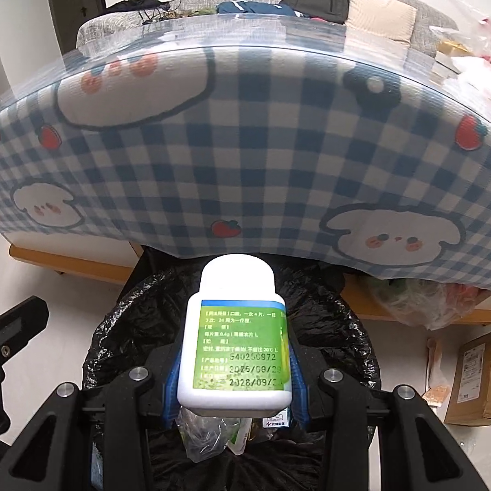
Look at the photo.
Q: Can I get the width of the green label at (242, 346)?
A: 3.2 centimeters
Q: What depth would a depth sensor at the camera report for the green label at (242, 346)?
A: 8.4 centimeters
